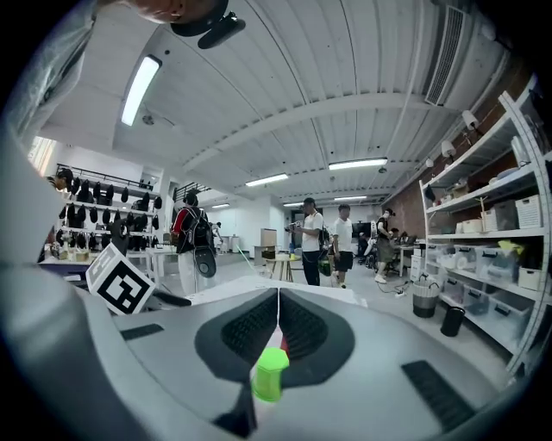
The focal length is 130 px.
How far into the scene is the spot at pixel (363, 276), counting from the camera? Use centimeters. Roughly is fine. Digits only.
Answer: 295
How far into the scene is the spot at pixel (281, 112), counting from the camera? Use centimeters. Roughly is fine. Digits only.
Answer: 164
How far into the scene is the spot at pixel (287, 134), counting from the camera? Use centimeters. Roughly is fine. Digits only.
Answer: 214
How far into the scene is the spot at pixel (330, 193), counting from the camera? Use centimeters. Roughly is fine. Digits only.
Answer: 497
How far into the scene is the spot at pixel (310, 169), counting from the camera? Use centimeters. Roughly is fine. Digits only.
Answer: 341
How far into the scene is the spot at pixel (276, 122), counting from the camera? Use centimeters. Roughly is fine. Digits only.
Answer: 170
